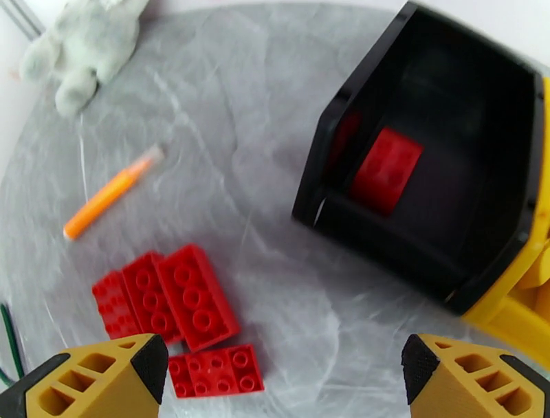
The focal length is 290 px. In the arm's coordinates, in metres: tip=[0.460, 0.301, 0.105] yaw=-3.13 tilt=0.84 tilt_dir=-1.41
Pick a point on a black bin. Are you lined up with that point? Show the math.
Black bin: pixel (324, 158)
Going straight down, the gripper lands at: (308, 335)
Error right in the picture ≈ 0.015 m
Error up in the picture ≈ 0.087 m
Picture right, in the arm's axes = (cos(yaw), sin(yaw)) = (cos(-3.13), sin(-3.13)) = (-1.000, -0.012)
Picture up, in the arm's axes = (-sin(yaw), cos(yaw)) = (0.012, -1.000)
Move = error right * picture right + error up * picture up = 0.015 * (-1.000, -0.012) + 0.087 * (0.012, -1.000) = (-0.014, -0.087) m
Target = tip + move = (0.460, 0.301) + (-0.014, -0.087) = (0.446, 0.214) m
Distance to move = sqrt((-0.014)^2 + (-0.087)^2) = 0.088 m
Lined up (within 0.02 m)? 0.088 >= 0.02, so no
